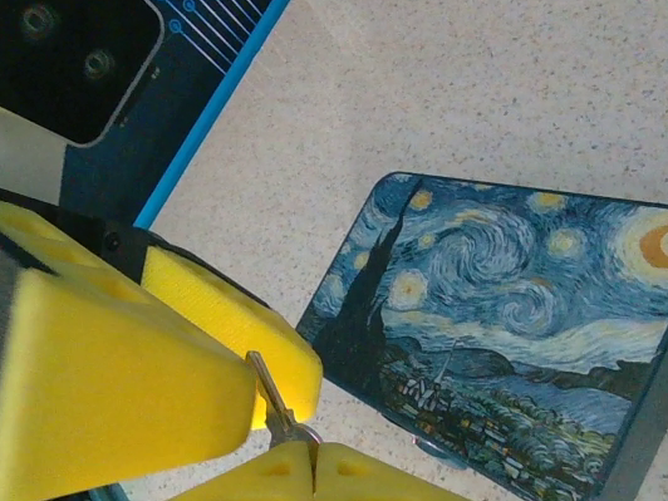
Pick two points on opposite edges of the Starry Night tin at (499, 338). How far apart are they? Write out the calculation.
Real size ~ 12.8 cm
Edges: (446, 454), (567, 194)
Size in the image = sqrt((567 - 446)**2 + (454 - 194)**2) = 287 px
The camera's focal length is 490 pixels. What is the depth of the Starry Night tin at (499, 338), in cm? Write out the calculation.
Depth = focal length * real size / size in the image = 490 * 12.8 / 287 = 21.9 cm
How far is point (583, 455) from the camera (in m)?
0.17
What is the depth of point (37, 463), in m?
0.07
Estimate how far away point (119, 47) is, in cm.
12.8
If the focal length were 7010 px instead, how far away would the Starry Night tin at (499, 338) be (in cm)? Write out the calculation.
Depth = focal length * real size / size in the image = 7010 * 12.8 / 287 = 312.6 cm
